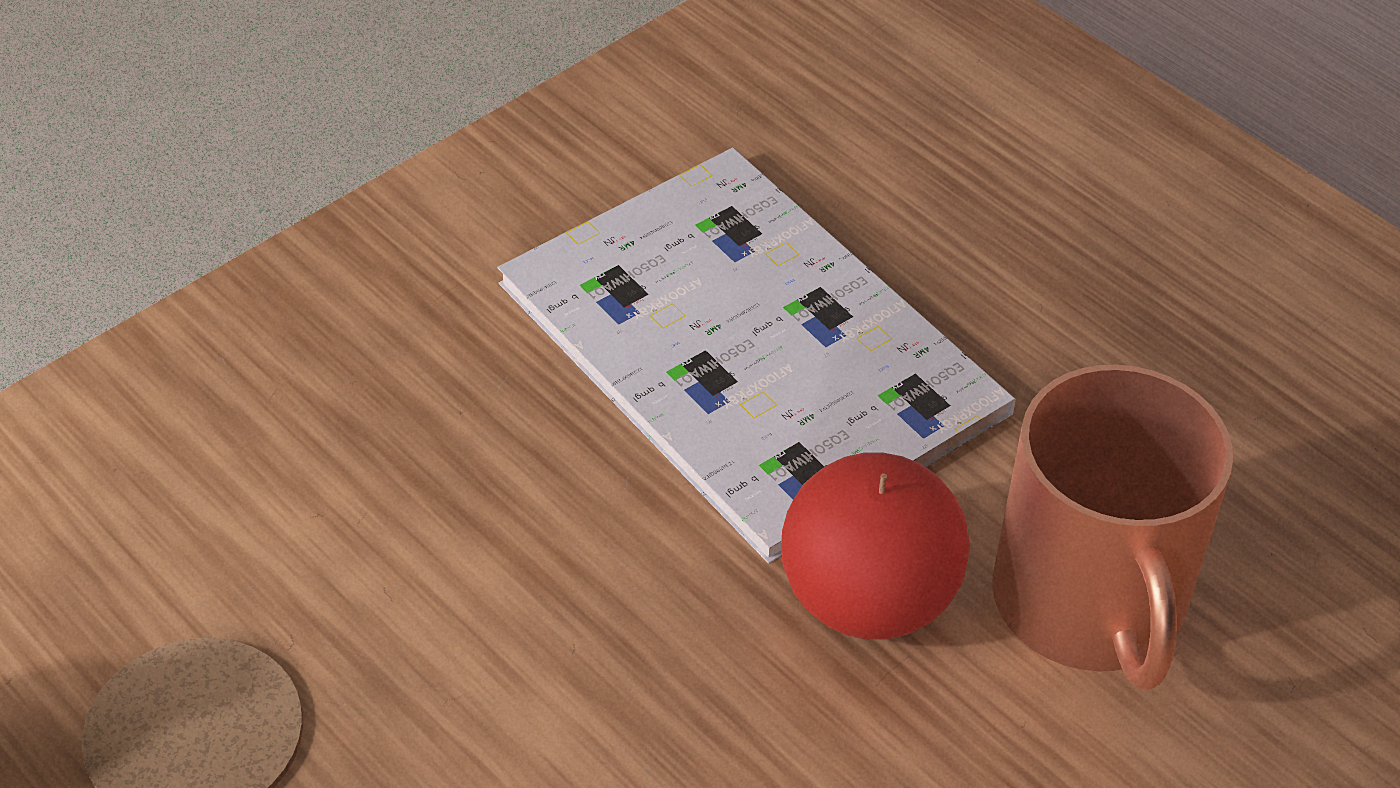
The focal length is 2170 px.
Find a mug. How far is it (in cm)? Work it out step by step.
Location: (1094, 560)
Edge pixels: (1059, 663), (1150, 370)
Span in pixels = sqrt((1150 - 1059)^2 + (663 - 370)^2) = 307 px
Physical span: about 12.9 cm
Depth = focal length * physical span / span in pixels = 2170 * 12.9 / 307 = 91.2 cm
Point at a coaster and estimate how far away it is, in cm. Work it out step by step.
Location: (194, 720)
Edge pixels: (88, 713), (301, 713)
Span in pixels = 301 - 88 = 213 px
Physical span: about 8.7 cm
Depth = focal length * physical span / span in pixels = 2170 * 8.7 / 213 = 88.6 cm
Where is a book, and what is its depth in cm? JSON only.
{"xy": [749, 341], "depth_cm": 101.9}
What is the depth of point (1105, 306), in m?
1.05
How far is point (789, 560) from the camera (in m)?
0.90
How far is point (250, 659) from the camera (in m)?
0.91
